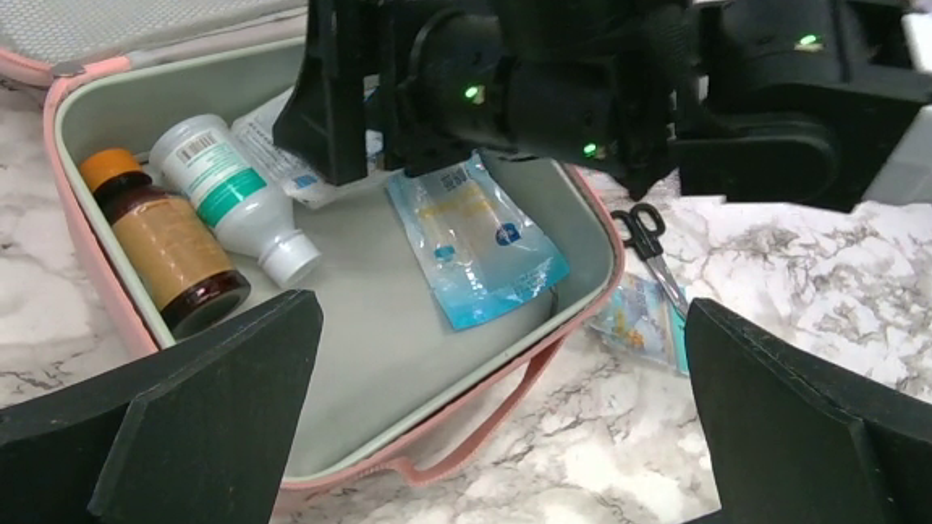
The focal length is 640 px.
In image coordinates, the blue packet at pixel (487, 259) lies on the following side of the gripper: left.
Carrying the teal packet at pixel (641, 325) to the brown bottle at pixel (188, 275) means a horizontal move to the left in the frame.
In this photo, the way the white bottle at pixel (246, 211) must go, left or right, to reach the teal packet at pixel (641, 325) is right.
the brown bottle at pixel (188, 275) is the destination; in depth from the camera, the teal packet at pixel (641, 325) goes closer
